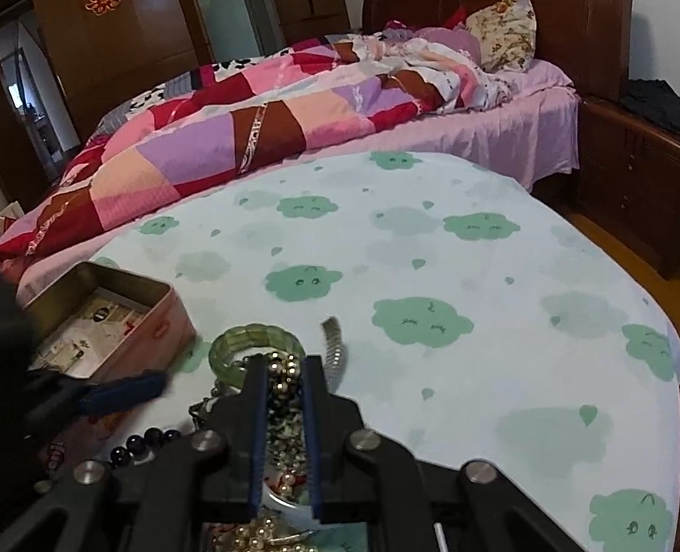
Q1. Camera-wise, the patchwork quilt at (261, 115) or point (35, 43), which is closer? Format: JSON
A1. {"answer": "patchwork quilt at (261, 115)"}

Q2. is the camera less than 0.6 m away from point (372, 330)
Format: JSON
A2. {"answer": true}

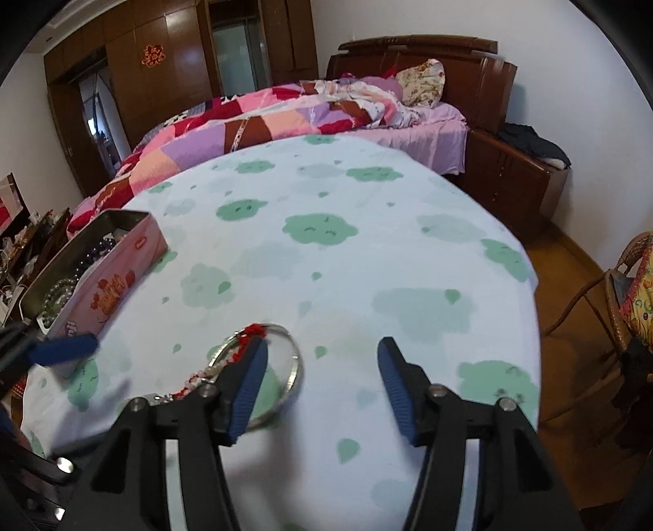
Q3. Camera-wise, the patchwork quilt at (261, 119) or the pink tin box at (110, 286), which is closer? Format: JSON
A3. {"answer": "pink tin box"}

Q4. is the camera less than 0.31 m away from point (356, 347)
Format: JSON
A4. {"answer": true}

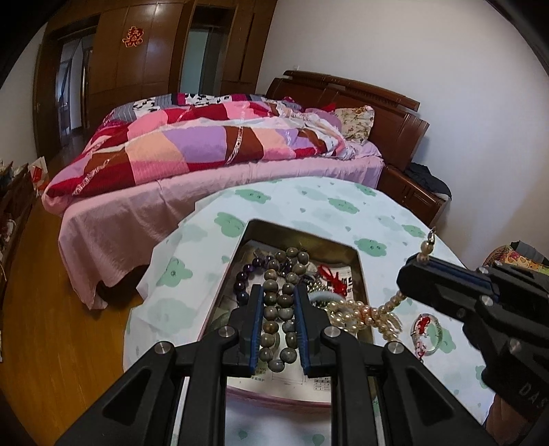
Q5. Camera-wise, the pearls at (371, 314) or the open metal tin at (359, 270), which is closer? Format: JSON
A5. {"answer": "pearls"}

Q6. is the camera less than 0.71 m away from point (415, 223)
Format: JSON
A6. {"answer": true}

